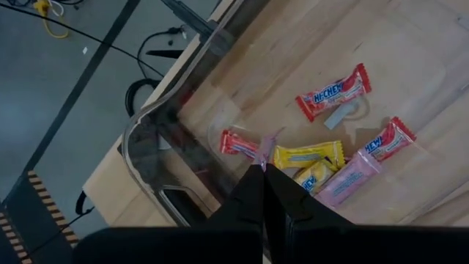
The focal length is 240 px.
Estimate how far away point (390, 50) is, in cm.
20.0
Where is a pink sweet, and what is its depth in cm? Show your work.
Pixel: (363, 167)
Edges: (340, 171), (357, 188)
Apparent span = √((357 − 340)² + (188 − 171)²) = 24 px
Physical span ≈ 2.0 cm
Distance = focal length × physical span ÷ apparent span = 240 × 2.0 ÷ 24 = 20.0 cm
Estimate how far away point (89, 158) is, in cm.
151.8
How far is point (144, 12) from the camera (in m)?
1.306
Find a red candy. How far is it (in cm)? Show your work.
Pixel: (339, 92)
Edges: (302, 110), (367, 76)
Apparent span = √((367 − 302)² + (110 − 76)²) = 73 px
Physical span ≈ 6.2 cm
Distance = focal length × physical span ÷ apparent span = 240 × 6.2 ÷ 73 = 20.4 cm
